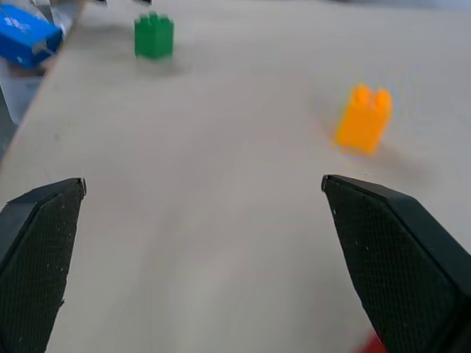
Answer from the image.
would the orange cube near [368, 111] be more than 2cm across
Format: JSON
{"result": true}
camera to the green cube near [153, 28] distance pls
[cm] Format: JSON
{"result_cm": 36.5}
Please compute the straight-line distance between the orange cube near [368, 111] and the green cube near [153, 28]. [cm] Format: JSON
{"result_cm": 22.7}
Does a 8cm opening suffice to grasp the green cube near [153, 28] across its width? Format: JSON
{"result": true}
